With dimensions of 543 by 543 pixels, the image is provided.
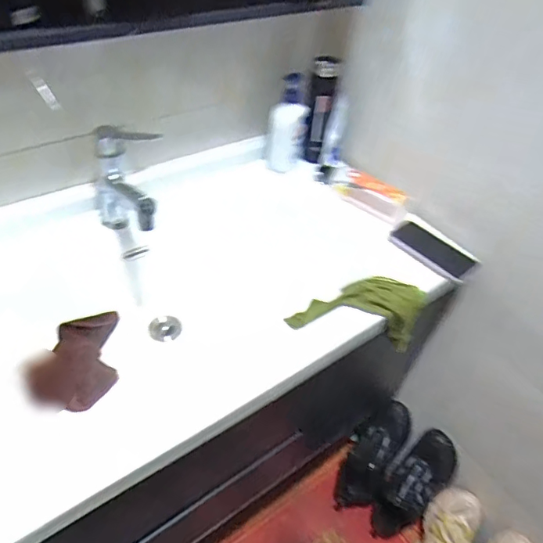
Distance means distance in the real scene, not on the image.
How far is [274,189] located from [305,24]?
1.121ft

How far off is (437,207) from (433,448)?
1.994 ft

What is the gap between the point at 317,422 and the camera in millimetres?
1322

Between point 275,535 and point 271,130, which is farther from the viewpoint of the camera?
point 275,535

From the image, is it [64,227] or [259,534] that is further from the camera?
[259,534]

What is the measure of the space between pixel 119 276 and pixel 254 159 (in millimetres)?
398

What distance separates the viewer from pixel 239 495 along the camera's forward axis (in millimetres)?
1250

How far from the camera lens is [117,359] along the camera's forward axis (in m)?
0.859

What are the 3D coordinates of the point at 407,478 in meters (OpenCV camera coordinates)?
(0.335, 0.511, 1.183)

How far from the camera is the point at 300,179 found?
3.458 ft

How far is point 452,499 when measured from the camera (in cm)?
116.1

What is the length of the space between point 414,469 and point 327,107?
2.897 ft

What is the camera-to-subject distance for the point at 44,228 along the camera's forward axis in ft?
2.749

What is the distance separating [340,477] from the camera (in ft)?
4.028

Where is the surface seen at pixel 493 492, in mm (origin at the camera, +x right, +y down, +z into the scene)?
(514, 512, 1109)

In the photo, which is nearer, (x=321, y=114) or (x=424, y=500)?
(x=321, y=114)

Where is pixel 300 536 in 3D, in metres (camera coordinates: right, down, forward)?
(0.073, 0.677, 1.223)

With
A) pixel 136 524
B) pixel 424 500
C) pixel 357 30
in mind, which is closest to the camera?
pixel 357 30

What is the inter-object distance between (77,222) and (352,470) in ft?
2.919

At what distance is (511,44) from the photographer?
71.3 cm

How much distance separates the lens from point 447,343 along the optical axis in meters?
1.046

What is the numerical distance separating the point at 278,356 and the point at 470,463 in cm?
60.9

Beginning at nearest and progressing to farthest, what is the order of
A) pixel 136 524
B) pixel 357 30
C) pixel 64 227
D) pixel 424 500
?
pixel 64 227 → pixel 357 30 → pixel 136 524 → pixel 424 500
